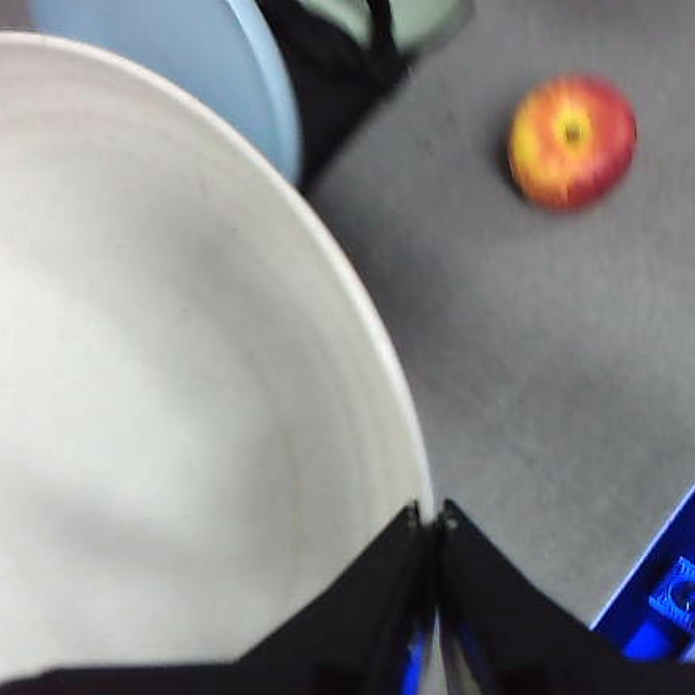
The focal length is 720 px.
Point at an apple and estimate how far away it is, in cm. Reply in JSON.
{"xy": [574, 122], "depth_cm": 40.0}
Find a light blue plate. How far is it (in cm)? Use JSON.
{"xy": [209, 46], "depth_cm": 38.7}
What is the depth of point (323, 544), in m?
0.159
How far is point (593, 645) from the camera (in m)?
0.082
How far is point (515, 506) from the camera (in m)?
0.407
